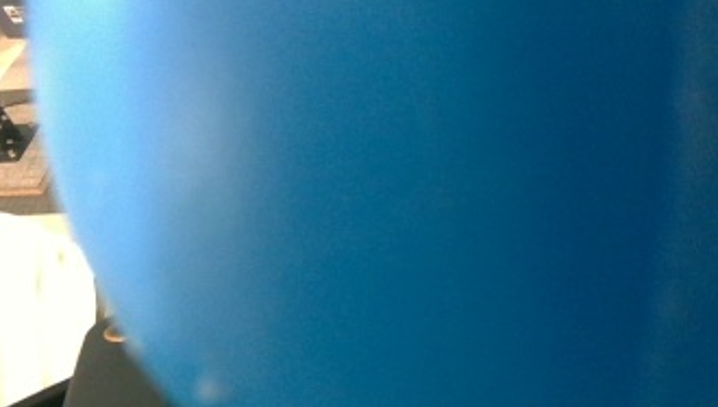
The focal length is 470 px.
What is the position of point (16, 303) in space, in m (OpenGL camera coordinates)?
(-0.242, -0.071, -0.315)

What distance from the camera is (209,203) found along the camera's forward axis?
0.059 meters

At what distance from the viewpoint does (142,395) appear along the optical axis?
6.6 centimetres

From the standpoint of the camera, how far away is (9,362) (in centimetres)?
29.2

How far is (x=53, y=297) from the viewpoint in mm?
343

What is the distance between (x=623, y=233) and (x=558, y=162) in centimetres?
1.1

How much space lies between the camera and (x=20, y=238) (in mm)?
354

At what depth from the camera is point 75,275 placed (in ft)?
1.223

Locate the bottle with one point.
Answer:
[434,207]

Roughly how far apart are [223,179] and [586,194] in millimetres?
42

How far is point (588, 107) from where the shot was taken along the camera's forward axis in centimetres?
5.1

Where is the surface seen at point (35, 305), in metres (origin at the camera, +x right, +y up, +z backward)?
(-0.236, -0.075, -0.326)

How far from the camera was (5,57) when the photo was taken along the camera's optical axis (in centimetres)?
158.1
